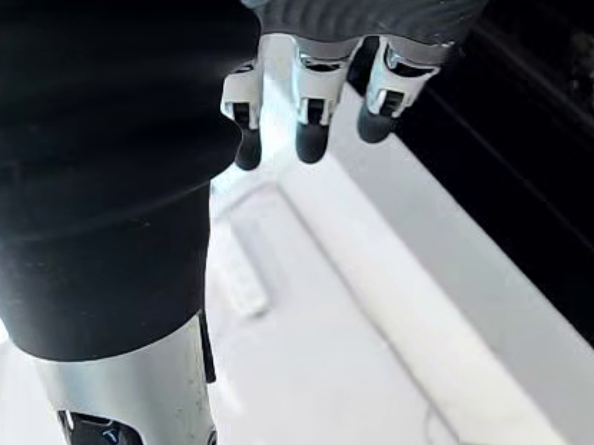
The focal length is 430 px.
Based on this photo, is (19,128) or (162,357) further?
(162,357)

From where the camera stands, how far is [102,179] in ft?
0.163

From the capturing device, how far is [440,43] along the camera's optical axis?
121 millimetres

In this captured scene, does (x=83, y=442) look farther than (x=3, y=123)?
Yes

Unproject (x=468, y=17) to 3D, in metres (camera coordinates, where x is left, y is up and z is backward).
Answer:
(-0.041, 0.048, -0.111)

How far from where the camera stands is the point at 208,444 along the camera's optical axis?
0.257 ft

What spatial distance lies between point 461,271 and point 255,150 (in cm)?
14.8

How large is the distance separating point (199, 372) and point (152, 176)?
4.0 cm

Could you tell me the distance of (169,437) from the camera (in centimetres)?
7.0

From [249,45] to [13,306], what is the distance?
0.051 metres

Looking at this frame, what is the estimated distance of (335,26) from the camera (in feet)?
0.352

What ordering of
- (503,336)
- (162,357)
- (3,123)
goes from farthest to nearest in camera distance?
1. (503,336)
2. (162,357)
3. (3,123)

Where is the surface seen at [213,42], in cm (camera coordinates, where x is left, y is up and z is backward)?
(1.1, 2.3, -5.7)

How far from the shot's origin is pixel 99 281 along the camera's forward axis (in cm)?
5.6

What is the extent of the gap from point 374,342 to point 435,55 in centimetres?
68.0

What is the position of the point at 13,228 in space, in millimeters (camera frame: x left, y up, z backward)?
(33, -1, -49)

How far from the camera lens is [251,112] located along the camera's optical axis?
166 millimetres

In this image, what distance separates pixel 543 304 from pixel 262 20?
221 millimetres

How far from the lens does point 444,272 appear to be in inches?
10.20

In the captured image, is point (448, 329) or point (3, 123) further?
point (448, 329)

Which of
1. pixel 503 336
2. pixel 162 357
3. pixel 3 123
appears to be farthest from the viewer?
pixel 503 336

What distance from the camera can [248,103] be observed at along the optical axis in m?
0.164
